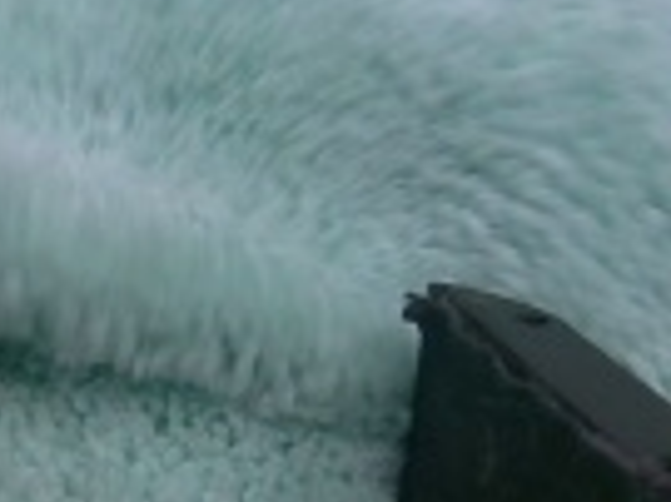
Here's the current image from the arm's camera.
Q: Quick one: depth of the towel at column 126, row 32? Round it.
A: 12 cm
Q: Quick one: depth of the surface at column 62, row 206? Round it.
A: 10 cm
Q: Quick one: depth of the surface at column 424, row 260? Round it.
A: 11 cm
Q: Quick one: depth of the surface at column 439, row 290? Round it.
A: 10 cm
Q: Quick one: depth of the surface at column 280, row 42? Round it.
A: 12 cm
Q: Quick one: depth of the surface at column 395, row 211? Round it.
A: 11 cm
